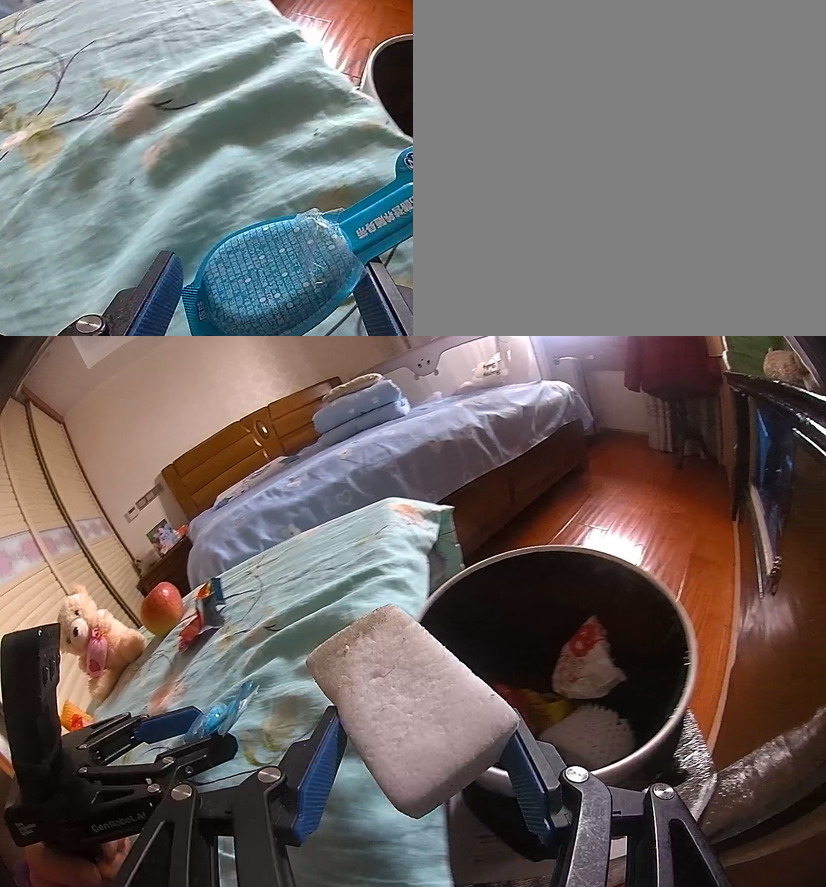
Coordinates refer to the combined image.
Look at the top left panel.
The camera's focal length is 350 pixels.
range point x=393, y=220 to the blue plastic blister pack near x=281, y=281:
4.1 centimetres
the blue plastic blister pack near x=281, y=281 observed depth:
10.2 centimetres
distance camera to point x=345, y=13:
119.8 centimetres
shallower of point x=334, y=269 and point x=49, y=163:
point x=334, y=269
